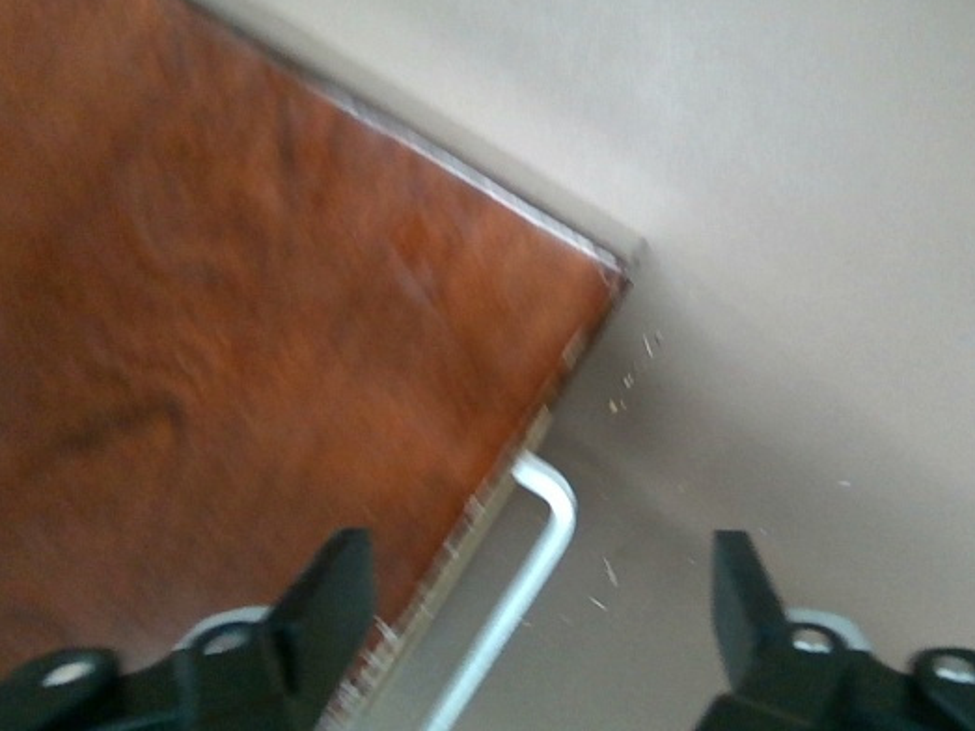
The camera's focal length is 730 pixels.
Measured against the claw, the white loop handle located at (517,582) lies left.
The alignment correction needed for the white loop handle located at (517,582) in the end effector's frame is 1 in to the left and 6 in down.
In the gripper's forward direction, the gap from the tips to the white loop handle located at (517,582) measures 11 in.
